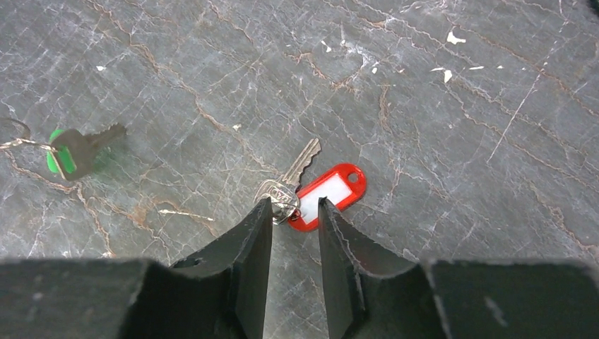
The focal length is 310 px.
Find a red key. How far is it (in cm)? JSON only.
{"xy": [330, 189], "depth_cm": 16.8}
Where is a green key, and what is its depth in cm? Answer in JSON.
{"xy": [70, 150], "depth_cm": 16.6}
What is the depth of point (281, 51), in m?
0.192
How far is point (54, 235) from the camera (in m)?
0.180
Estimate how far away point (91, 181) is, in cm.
18.5
